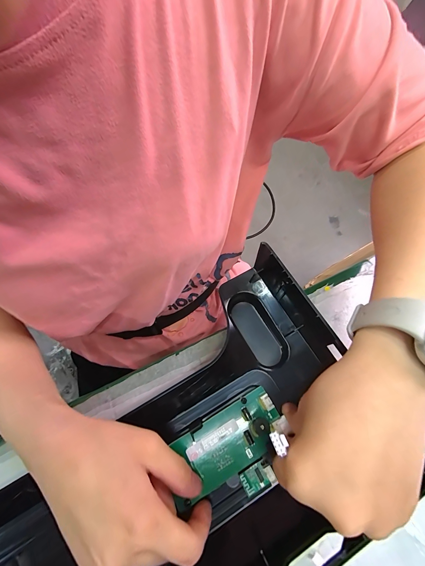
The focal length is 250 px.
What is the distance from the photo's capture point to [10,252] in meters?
0.17

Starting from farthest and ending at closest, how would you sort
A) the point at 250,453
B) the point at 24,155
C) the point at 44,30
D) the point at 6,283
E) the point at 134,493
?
the point at 250,453 > the point at 6,283 > the point at 134,493 > the point at 24,155 > the point at 44,30

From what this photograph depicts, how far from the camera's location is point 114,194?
170 millimetres

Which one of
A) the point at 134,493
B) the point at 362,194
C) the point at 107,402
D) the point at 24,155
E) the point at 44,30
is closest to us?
the point at 44,30

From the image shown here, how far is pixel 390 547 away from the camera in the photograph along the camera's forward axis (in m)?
0.20

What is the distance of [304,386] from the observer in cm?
23.2

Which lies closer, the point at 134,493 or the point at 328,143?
the point at 134,493

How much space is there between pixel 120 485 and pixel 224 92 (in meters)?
0.25

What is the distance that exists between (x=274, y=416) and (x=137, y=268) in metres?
0.18

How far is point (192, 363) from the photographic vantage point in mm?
257

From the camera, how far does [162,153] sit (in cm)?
16.4

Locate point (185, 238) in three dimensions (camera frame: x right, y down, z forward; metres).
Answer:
(-0.022, -0.037, 0.211)

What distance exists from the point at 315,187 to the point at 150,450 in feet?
4.62

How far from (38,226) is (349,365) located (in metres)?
0.22

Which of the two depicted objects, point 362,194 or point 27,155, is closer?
point 27,155

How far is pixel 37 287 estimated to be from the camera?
7.68 inches

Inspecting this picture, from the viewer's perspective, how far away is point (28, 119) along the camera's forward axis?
5.15 inches

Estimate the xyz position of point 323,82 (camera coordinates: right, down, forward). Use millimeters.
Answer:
(74, -135, 171)

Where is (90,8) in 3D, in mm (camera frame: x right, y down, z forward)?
(-54, -120, 111)

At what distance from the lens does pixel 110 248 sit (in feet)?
0.64

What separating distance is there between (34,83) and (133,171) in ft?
0.19

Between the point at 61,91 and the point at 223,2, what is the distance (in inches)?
3.81

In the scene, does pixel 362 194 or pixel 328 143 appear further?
pixel 362 194
